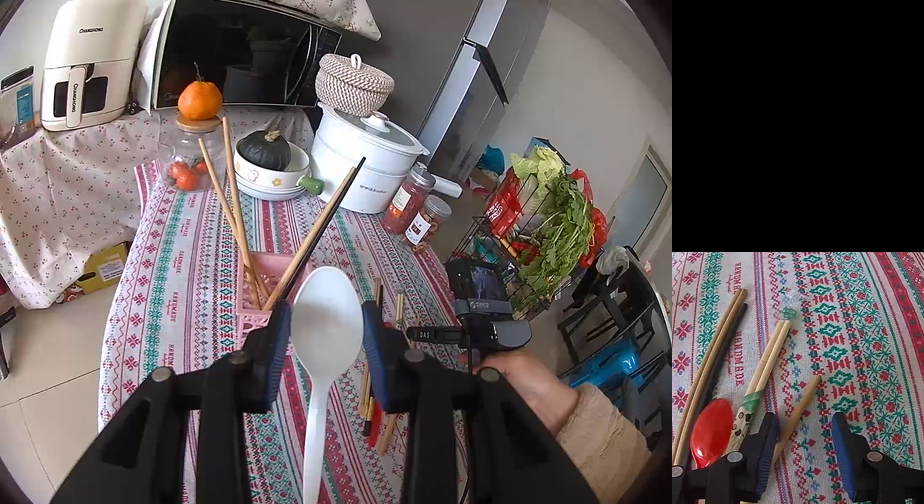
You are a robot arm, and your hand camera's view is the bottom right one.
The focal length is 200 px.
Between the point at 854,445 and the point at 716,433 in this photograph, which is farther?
the point at 716,433

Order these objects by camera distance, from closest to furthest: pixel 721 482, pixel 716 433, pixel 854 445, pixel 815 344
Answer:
pixel 721 482 < pixel 854 445 < pixel 716 433 < pixel 815 344

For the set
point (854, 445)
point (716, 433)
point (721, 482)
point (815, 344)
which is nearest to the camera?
point (721, 482)

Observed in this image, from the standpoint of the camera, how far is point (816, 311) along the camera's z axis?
0.144 metres

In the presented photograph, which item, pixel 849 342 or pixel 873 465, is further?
pixel 849 342

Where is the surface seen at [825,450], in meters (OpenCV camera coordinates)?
(0.017, 0.046, 0.122)

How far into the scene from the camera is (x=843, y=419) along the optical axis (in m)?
0.110

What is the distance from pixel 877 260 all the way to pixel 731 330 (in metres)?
0.143

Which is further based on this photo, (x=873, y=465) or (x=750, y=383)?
(x=750, y=383)

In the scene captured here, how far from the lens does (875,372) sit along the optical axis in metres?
0.131

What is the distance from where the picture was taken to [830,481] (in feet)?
0.383

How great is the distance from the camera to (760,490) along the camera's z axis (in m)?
0.071

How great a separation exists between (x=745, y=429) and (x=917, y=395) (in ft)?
0.390

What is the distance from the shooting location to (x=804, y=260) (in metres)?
0.155

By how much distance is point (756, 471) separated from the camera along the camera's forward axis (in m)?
0.075

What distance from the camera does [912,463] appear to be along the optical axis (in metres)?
0.115

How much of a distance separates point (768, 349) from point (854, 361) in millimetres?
58

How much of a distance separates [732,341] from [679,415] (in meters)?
0.068

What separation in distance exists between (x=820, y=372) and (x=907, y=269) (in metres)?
0.133

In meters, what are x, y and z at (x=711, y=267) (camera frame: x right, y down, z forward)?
(-0.082, -0.101, 0.156)

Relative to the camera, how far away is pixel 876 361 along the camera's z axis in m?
0.133

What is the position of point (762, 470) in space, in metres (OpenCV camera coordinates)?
(-0.015, 0.039, 0.079)
